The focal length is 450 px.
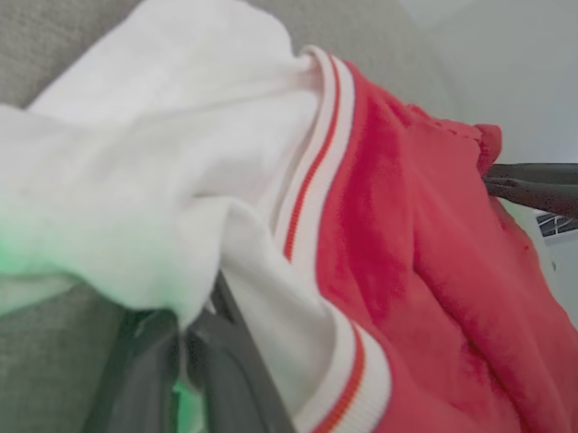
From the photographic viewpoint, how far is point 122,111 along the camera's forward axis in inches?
3.47

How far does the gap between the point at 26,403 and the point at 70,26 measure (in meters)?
0.07

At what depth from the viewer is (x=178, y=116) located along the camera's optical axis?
9.8cm

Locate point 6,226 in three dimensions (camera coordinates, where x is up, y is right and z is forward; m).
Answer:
(-0.002, -0.042, 0.061)

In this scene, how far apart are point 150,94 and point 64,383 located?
0.06 metres

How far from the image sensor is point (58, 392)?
0.07 meters

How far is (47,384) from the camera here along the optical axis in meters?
0.07

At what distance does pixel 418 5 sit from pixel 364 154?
2.130 ft

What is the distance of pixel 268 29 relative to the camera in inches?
5.00

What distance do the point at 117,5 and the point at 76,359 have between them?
0.08 m

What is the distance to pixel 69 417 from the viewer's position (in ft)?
0.24

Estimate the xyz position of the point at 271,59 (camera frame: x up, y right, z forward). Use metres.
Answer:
(0.044, -0.005, 0.127)

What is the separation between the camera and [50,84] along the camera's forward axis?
79mm

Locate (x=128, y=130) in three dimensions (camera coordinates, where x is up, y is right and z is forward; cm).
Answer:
(1.7, -3.2, 8.6)

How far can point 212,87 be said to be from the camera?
110mm

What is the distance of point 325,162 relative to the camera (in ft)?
0.44

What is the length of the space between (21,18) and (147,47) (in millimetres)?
27
